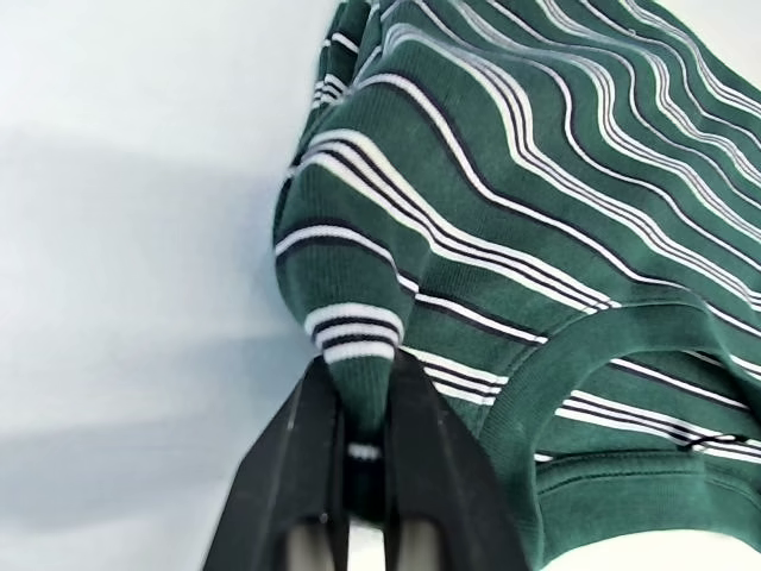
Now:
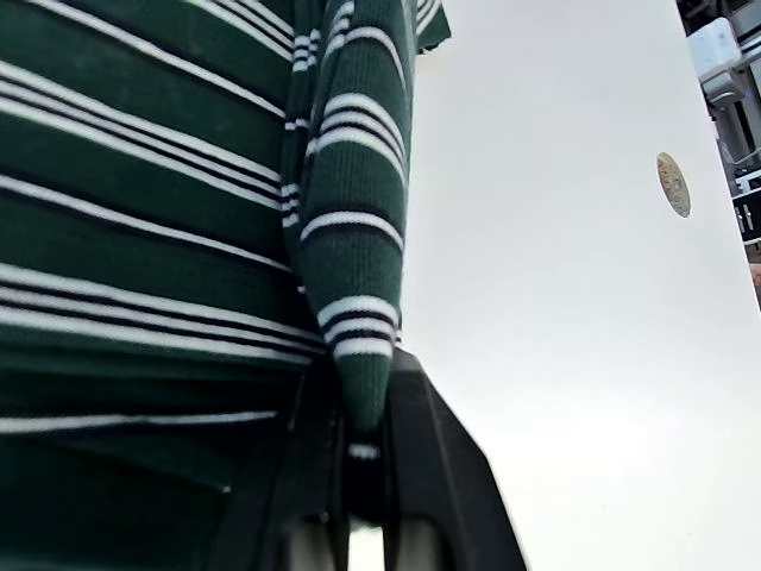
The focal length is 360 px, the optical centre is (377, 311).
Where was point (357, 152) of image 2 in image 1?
moved
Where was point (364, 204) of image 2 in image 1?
moved
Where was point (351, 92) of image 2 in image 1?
moved
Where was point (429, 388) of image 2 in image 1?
on the gripper
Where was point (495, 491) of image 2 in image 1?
on the gripper
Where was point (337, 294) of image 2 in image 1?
on the gripper
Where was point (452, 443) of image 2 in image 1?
on the gripper
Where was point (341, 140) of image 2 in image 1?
moved
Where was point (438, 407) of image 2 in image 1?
on the gripper
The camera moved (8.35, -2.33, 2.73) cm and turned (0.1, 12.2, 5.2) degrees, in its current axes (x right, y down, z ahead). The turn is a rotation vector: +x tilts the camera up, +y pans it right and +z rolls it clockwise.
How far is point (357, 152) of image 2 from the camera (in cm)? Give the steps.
Match in image 1: it moved, so can't triangulate
Depth: about 8.1 cm
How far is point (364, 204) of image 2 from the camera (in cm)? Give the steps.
Match in image 1: it moved, so can't triangulate
Depth: about 7.7 cm
